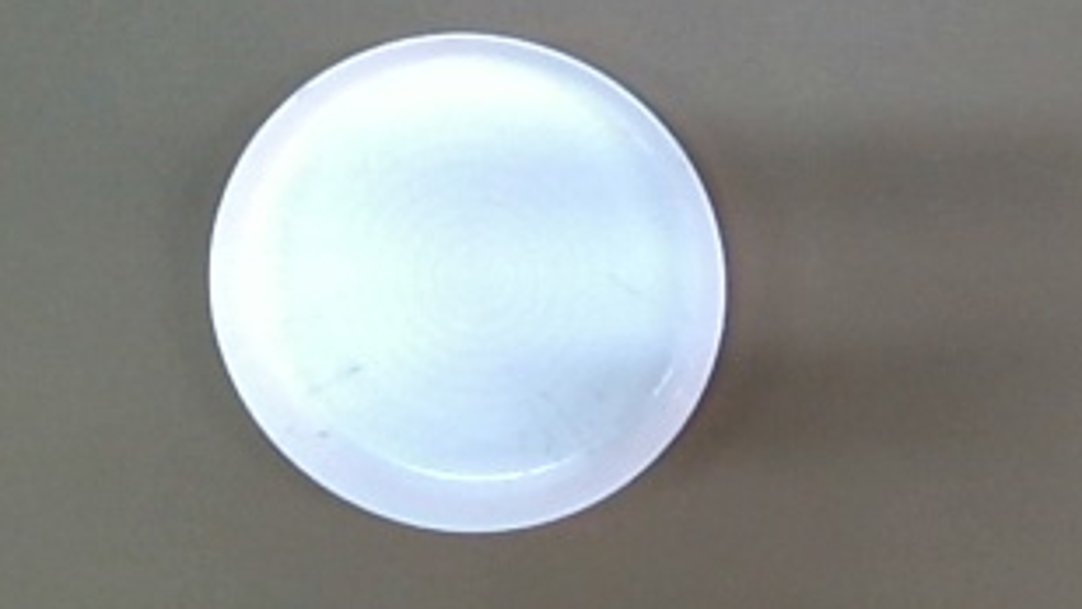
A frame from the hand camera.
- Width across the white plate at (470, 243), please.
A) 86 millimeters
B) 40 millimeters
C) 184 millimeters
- C)
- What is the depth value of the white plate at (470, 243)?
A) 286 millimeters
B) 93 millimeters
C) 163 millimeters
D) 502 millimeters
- D)
